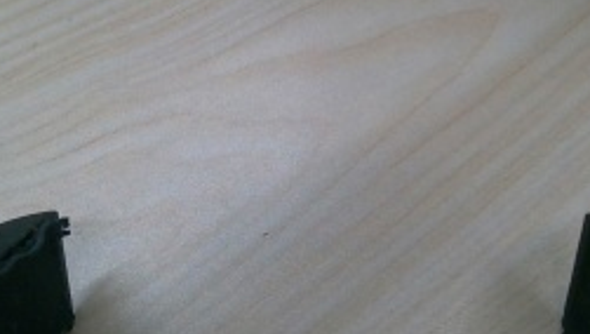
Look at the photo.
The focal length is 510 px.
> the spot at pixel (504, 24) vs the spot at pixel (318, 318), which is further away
The spot at pixel (504, 24).
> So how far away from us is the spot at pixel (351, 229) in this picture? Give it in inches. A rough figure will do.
4 inches.
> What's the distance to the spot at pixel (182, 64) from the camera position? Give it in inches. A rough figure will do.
5 inches.
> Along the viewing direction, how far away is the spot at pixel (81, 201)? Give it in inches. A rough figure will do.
4 inches.
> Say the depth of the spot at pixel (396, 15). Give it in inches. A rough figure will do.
5 inches.
